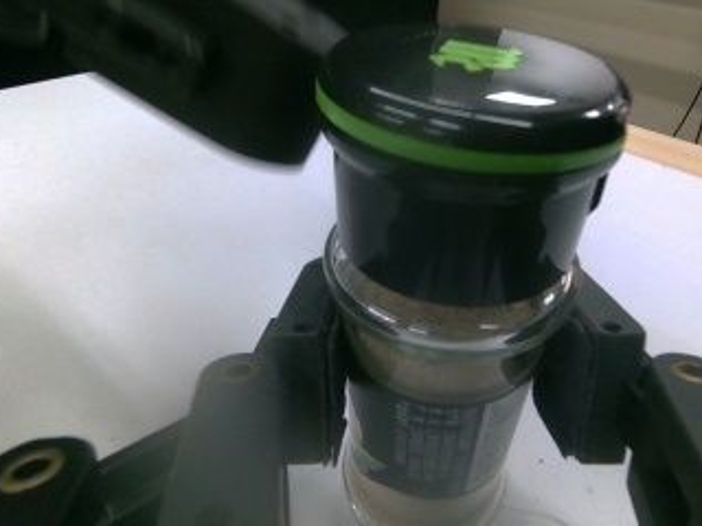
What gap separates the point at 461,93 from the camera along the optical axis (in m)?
0.047

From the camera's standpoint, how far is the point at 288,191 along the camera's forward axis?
0.815ft

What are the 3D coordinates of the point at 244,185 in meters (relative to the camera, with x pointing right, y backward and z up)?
(-0.055, -0.255, 0.041)

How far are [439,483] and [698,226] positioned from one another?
0.208 metres

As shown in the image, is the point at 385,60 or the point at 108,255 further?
the point at 108,255

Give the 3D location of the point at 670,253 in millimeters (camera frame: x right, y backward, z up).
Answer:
(141, -197, 4)

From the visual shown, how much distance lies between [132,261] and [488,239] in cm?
18.8

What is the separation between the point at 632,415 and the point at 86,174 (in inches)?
11.08

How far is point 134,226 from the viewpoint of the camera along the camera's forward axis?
0.228 m

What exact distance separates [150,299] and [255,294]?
0.039 metres

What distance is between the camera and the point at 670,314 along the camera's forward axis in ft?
0.556

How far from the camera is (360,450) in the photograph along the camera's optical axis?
0.285 ft

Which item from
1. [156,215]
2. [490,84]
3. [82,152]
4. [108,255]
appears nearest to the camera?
[490,84]

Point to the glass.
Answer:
(448, 329)

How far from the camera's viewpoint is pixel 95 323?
0.180 metres

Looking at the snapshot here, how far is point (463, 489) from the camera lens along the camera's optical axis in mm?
82

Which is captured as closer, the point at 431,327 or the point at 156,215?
the point at 431,327

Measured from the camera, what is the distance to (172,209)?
23.8 cm
